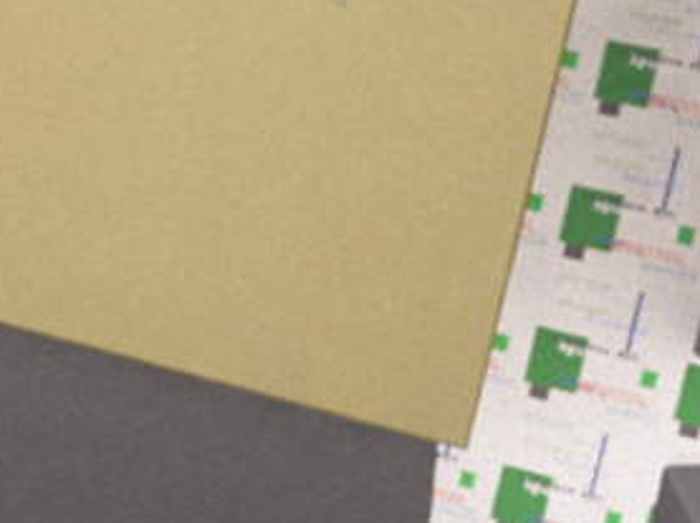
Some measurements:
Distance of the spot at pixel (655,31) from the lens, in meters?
1.135
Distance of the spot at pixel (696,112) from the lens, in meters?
1.137
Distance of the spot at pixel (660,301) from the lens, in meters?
1.155
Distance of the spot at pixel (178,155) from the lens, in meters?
0.468
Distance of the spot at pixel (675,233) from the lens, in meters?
1.148
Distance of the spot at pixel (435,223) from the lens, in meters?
0.459
